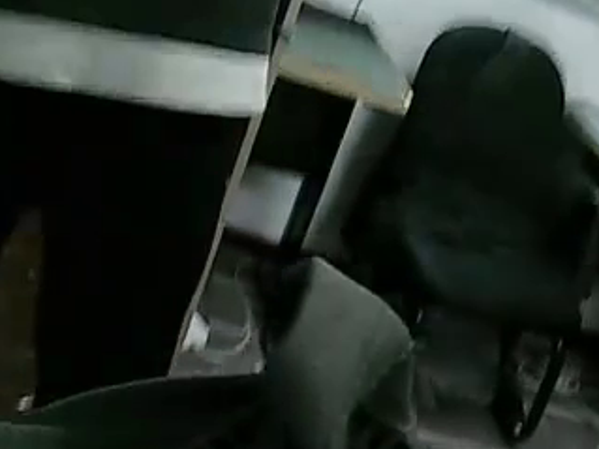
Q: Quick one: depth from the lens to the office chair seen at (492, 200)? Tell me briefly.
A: Its depth is about 1.82 m.
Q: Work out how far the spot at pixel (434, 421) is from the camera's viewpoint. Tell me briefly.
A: Close to 1.88 m.
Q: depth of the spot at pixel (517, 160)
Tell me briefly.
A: Depth: 1.78 m.
